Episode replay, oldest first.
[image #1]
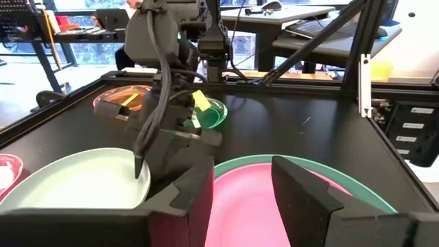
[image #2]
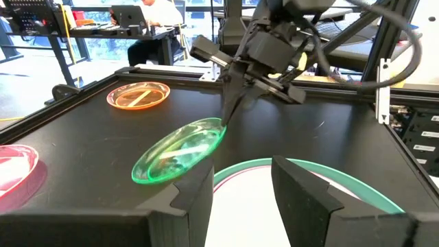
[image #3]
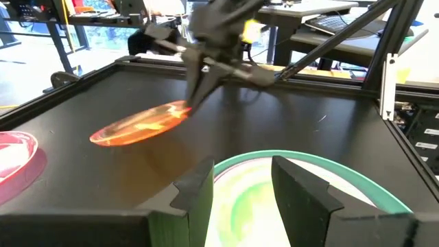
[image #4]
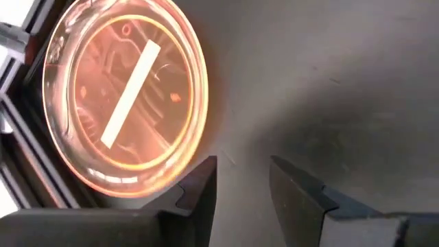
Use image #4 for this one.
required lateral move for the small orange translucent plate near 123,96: left
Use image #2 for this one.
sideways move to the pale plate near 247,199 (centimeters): right 2
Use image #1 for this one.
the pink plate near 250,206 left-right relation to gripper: right
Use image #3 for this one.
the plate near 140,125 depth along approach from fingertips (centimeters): 15
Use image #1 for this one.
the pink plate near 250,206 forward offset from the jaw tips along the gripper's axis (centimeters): 13
